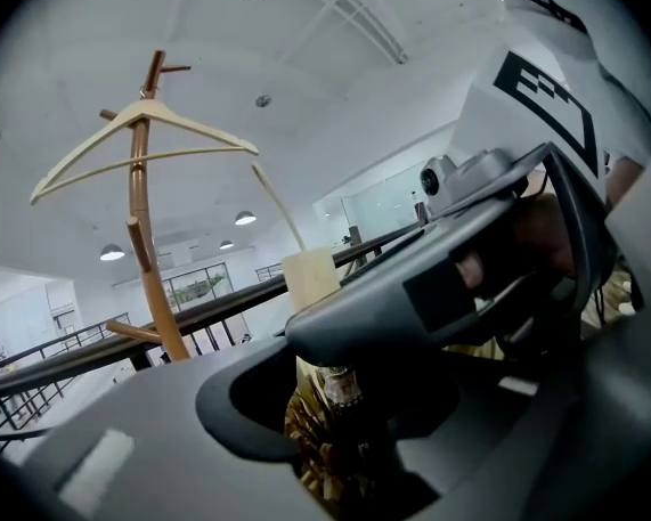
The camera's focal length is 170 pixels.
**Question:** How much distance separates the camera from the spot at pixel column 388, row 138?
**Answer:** 2.21 metres

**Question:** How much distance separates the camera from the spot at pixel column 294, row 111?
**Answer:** 2.29 metres

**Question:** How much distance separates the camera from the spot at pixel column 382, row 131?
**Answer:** 2.21 metres

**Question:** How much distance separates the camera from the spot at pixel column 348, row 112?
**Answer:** 2.32 metres

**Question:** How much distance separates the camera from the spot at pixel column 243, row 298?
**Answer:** 0.56 metres

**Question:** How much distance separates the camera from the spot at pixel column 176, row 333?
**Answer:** 0.21 metres

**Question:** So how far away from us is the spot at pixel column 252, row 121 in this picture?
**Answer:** 2.26 metres

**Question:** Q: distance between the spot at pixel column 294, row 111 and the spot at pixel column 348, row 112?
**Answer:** 0.90 metres

